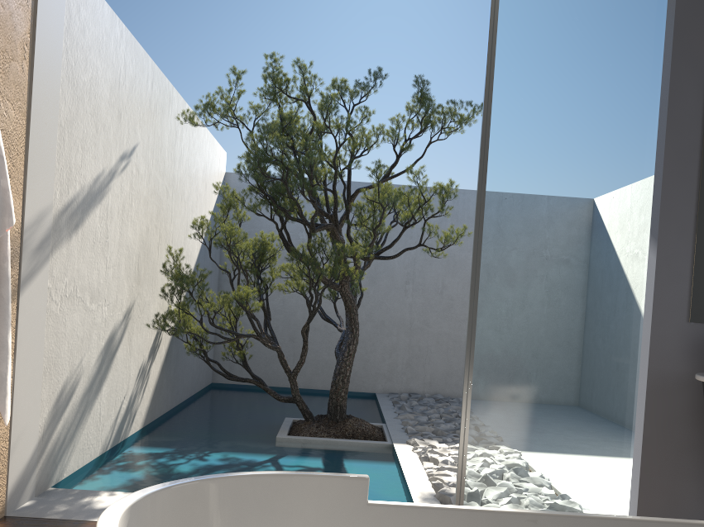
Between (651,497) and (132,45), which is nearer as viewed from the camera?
(651,497)

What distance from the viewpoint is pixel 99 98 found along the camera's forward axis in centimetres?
476

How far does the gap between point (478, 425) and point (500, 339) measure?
456 millimetres

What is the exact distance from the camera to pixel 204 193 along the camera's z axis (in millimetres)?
8340

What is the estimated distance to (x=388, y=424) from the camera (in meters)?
7.16

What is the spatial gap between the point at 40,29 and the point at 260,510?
2940mm

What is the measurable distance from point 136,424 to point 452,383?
4736 mm

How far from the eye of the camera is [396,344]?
956 cm

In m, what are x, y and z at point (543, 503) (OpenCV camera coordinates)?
(0.99, 1.24, 3.69)

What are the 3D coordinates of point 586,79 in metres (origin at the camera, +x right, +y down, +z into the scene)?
(1.20, -0.94, 3.80)

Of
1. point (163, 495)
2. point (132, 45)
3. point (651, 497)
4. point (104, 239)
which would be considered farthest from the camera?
point (132, 45)

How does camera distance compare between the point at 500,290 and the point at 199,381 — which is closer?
the point at 500,290

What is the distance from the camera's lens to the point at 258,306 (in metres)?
5.96

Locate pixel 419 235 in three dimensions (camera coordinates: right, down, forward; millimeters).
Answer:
(890, -358, 9632)

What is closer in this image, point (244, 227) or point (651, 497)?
point (651, 497)

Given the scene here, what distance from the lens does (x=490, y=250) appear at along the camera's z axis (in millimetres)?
3749

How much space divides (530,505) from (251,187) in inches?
135

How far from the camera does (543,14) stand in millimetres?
3811

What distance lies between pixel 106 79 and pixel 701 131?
3586mm

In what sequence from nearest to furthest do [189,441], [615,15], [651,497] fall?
[651,497] → [615,15] → [189,441]

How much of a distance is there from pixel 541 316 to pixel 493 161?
2.73 feet

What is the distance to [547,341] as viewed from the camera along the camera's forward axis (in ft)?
12.2

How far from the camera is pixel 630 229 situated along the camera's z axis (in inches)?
148
